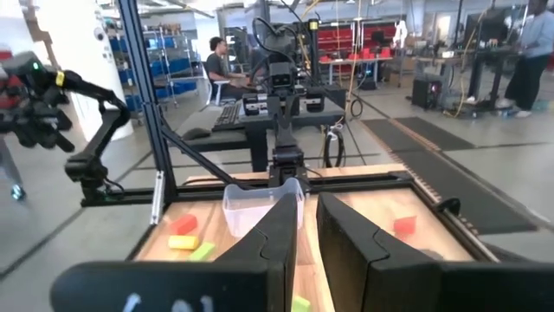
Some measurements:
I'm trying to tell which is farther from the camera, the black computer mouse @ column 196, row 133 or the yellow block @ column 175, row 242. The black computer mouse
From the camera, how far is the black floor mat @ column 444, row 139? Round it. 344 cm
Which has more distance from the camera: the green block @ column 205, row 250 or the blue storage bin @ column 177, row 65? The blue storage bin
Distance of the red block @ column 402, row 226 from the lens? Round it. 65 cm
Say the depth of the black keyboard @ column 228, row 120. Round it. 132 cm
